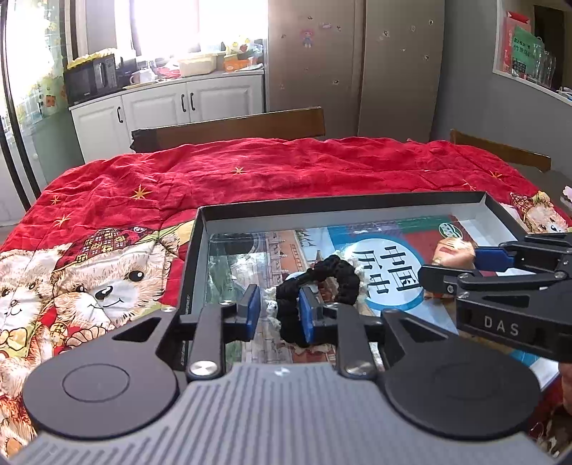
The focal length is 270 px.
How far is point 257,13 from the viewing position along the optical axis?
1.394 m

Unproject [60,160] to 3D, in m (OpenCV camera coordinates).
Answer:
(-1.587, -0.475, 1.354)

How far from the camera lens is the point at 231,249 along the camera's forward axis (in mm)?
219

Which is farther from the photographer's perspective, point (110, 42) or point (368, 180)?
point (110, 42)

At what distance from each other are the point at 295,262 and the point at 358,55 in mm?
1197

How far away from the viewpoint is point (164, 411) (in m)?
0.042

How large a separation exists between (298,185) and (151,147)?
417mm

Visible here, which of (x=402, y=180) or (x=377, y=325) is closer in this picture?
(x=377, y=325)

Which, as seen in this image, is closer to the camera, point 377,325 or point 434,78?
point 377,325

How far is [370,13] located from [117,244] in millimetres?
1317

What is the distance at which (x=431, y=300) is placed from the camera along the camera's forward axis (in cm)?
17.9

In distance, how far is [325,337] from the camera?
0.093 metres

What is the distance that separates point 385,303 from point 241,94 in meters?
1.513

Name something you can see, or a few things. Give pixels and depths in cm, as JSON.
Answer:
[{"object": "black shallow box", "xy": [200, 229], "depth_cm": 20.7}, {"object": "red quilt", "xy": [286, 172], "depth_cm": 33.1}, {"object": "microwave", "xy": [91, 77], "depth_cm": 117.9}, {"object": "tall brown cupboard", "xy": [358, 64], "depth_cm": 103.9}]

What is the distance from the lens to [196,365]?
61 mm

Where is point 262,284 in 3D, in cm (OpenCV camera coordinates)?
(-1.5, 4.2, 19.4)

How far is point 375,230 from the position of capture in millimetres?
239

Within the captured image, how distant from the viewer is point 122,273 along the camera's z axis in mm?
202
